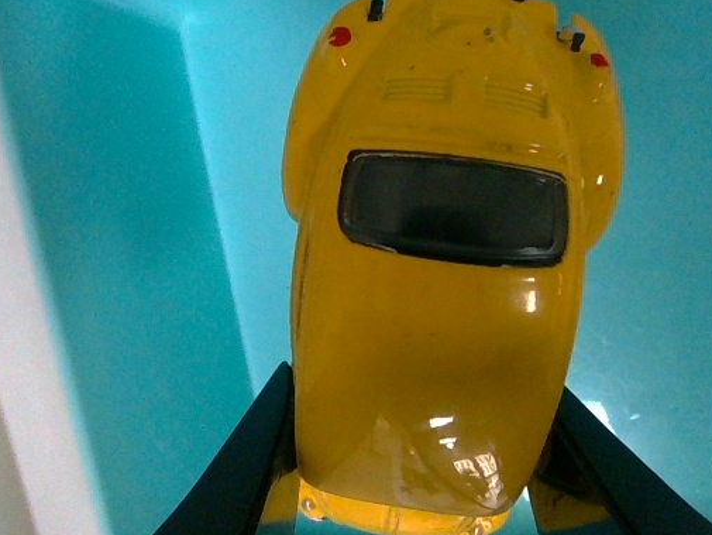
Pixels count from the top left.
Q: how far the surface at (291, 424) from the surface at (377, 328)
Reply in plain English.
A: The surface at (291, 424) and the surface at (377, 328) sit about 2.7 centimeters from each other.
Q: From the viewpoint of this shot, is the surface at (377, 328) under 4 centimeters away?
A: nope
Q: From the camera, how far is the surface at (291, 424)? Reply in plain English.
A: Seen from the camera, the surface at (291, 424) lies at a depth of 8.3 centimeters.
